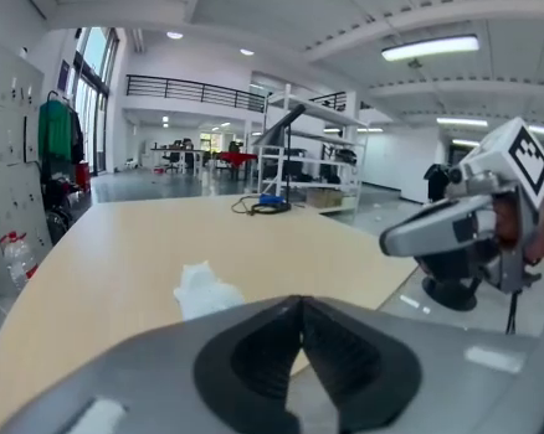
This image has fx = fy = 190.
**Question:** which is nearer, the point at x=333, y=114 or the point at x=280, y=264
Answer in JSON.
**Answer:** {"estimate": "point at x=280, y=264"}

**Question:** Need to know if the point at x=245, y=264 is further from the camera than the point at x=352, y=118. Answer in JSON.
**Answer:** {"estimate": false}

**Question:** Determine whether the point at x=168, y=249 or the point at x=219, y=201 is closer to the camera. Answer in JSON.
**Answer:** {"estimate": "point at x=168, y=249"}

